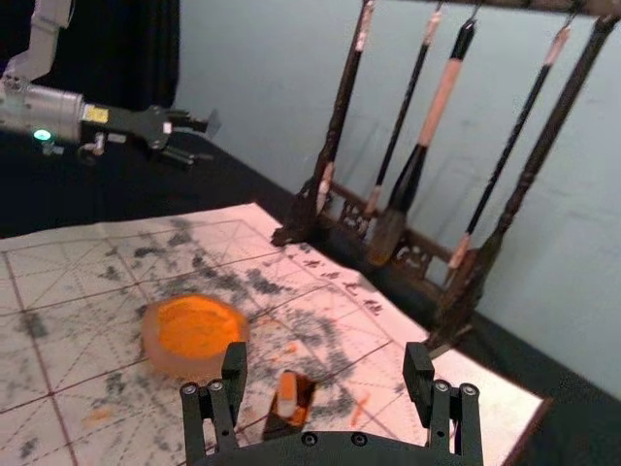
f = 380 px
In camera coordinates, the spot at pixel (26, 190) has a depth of 515 mm.
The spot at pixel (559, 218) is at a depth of 427 mm.
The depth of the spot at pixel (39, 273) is 378 mm.
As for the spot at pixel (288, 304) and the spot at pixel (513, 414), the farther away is the spot at pixel (288, 304).
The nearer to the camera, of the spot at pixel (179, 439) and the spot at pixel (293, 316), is the spot at pixel (179, 439).
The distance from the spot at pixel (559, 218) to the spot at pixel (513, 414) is 220 mm.
